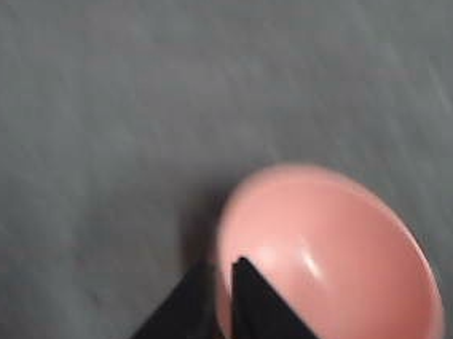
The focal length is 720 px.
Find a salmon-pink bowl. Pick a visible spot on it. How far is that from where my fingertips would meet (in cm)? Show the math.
Where the fingertips would meet: at (229, 281), depth ≈ 12.3 cm
Salmon-pink bowl: at (327, 242), depth ≈ 40.4 cm
Forward = object depth − fingertip depth = 40.4 − 12.3 = 28.1 cm
Right of the fingertips ≈ 5.7 cm
Down from the fingertips ≈ 4.6 cm
Distance = √(forward² + right² + down²) = √(28.1² + 5.7² + 4.6²) = 29.0 cm
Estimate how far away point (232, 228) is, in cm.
35.5
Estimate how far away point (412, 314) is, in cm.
36.6
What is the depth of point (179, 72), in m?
0.475
